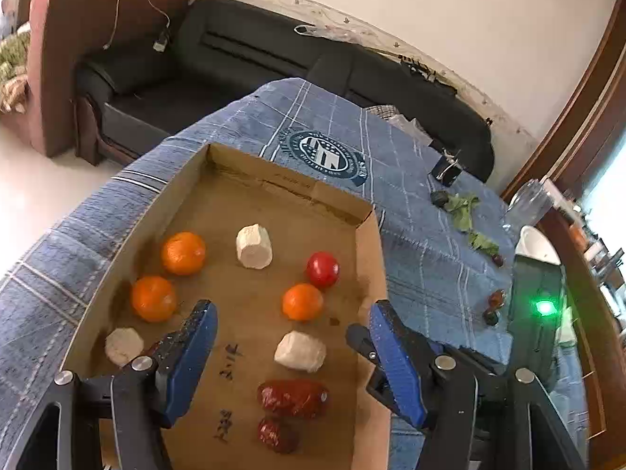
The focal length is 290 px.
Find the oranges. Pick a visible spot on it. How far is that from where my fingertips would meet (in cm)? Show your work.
Where the fingertips would meet: at (293, 304), depth ≈ 13.1 cm
Oranges: at (183, 252), depth ≈ 20.2 cm
Ahead = object depth - fingertip depth = 20.2 - 13.1 = 7.1 cm
Right of the fingertips ≈ -8.0 cm
Down from the fingertips ≈ -1.7 cm
Total distance = √(ahead² + right² + down²) = √(7.1² + (-8.0)² + (-1.7)²) = 10.8 cm
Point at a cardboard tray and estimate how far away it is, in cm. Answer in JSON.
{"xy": [373, 287], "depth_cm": 25.9}
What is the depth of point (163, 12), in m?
1.10
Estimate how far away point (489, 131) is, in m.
1.20
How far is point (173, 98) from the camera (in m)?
1.11
